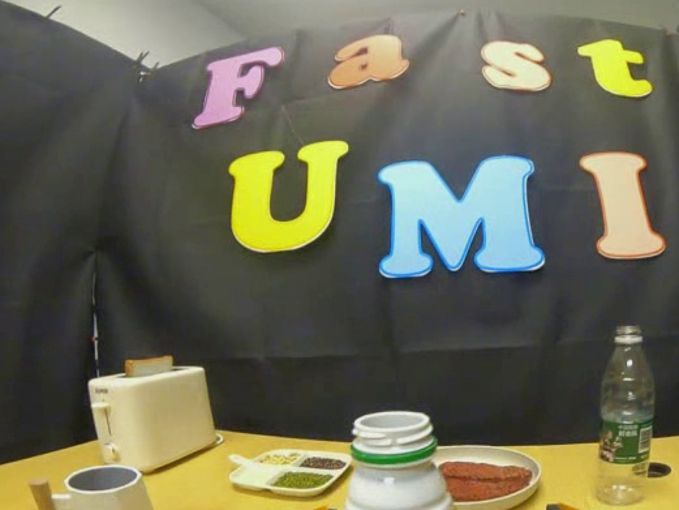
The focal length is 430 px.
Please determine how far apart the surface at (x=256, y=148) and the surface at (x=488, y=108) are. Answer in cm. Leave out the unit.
60.5
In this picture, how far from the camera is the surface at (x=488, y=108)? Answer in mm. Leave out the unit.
934
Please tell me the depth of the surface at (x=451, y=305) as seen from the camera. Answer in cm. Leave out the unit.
84.1
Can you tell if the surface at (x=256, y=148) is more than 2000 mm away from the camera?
No
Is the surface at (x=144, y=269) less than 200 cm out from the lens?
Yes
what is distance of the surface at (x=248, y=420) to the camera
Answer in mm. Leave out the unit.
951
